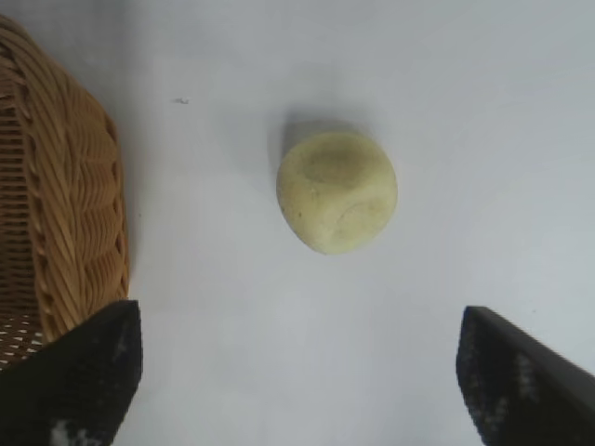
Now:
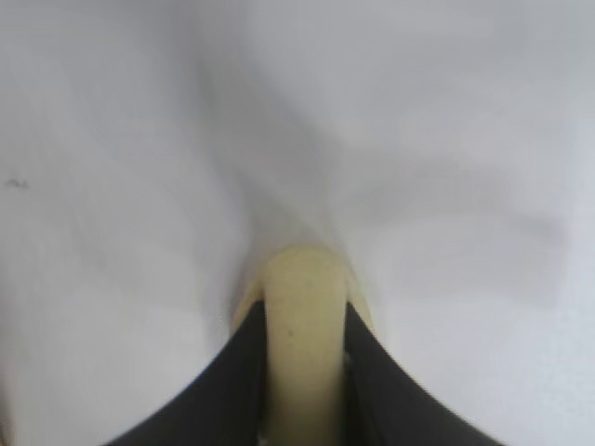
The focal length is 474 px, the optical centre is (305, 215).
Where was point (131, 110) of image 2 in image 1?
[250, 64]
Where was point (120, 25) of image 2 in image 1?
[252, 20]
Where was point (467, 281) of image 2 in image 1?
[418, 167]
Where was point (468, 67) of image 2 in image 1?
[422, 52]
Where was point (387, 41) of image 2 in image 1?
[384, 37]
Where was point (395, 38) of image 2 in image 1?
[388, 36]
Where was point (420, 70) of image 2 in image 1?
[400, 52]
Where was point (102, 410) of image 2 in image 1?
[197, 251]
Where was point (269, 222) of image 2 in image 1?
[315, 130]
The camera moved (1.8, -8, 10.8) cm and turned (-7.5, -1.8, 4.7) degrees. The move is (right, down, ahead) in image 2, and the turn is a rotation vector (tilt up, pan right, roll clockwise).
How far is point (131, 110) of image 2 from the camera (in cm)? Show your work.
Match in image 1: (250, 64)
Lens distortion: small
With the camera's turn undone = (250, 64) rotated by (7.5, 1.8, -4.7) degrees = (247, -2)
Parallax in x = 247 - 131 = 116 px
Pixels from centre = 247 - 305 = -58 px
Depth = (focal length × move right - pixels from centre × move ahead) / parallax = (474 × 1.8 - (-58) × 10.8) / 116 = (853.2 - (-626.4)) / 116 = 1479.6 / 116 = 12.8 cm
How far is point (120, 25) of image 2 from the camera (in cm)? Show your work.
Match in image 1: (252, 20)
Lens distortion: small
With the camera's turn undone = (252, 20) rotated by (7.5, 1.8, -4.7) degrees = (245, -51)
Parallax in x = 245 - 120 = 125 px
Pixels from centre = 245 - 305 = -60 px
Depth = (focal length × move right - pixels from centre × move ahead) / parallax = (474 × 1.8 - (-60) × 10.8) / 125 = (853.2 - (-648)) / 125 = 1501.2 / 125 = 12.0 cm
